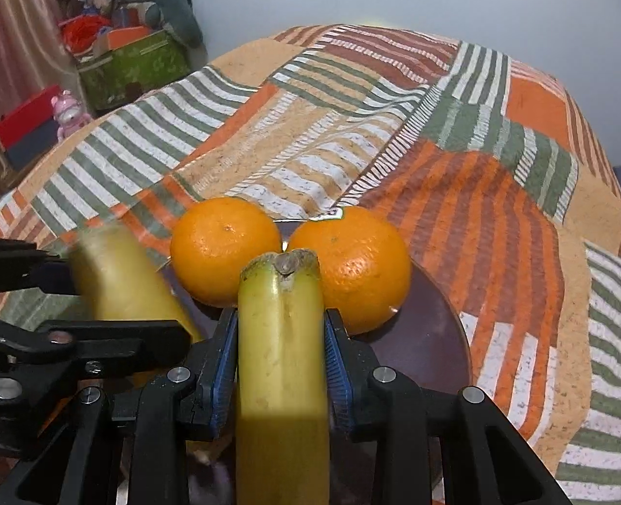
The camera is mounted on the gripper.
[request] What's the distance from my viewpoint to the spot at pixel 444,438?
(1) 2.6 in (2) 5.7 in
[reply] 1
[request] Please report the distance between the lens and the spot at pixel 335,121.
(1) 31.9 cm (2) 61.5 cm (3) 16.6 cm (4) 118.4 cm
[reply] 1
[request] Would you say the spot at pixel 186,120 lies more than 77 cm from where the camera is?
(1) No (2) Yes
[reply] 1
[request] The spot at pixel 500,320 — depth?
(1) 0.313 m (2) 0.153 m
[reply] 2
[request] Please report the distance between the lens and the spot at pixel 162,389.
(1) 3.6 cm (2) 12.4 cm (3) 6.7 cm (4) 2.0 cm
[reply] 3
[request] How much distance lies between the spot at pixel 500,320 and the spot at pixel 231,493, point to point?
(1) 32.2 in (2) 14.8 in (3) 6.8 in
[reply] 3
